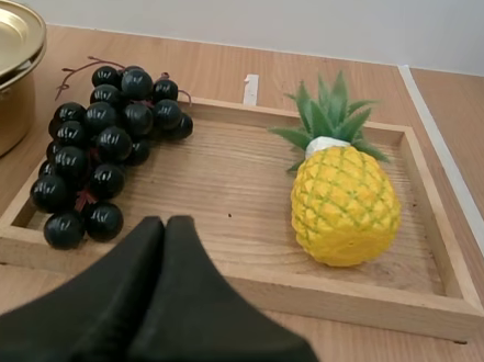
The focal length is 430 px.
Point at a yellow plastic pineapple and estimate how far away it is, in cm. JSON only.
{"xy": [346, 206], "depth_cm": 21.4}
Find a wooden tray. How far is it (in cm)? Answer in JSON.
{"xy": [224, 177], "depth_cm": 30.0}
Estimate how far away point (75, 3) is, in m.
0.481
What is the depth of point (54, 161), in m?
0.237
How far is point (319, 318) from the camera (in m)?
0.229
